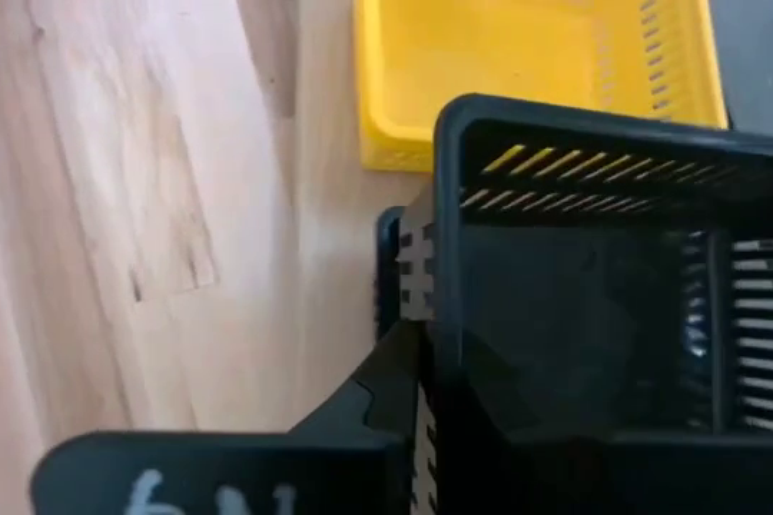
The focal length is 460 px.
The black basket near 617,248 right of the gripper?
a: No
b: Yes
b: Yes
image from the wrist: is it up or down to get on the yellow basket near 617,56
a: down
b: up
b: up
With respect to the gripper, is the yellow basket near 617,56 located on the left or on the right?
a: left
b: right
b: right
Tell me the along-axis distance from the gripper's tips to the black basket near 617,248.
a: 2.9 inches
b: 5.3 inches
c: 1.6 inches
a: 2.9 inches
